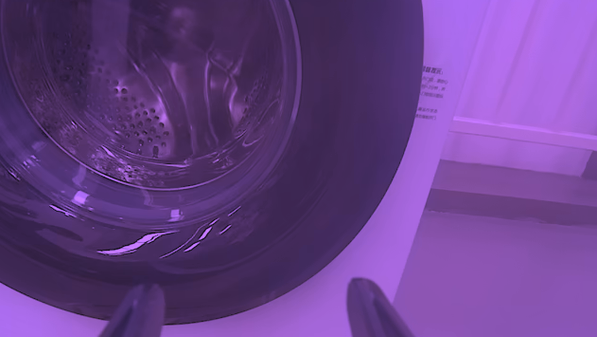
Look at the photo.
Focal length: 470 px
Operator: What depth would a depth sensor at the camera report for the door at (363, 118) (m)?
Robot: 0.374
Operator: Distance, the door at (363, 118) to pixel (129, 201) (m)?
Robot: 0.239
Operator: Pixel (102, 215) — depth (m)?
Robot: 0.434
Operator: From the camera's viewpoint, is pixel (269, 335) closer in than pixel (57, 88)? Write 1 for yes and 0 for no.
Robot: 0
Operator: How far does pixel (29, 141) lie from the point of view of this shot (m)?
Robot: 0.412
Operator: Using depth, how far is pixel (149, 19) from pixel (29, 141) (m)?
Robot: 0.155
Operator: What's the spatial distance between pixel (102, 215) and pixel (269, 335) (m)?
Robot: 0.222
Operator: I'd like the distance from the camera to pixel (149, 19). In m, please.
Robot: 0.399
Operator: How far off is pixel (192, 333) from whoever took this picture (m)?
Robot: 0.500
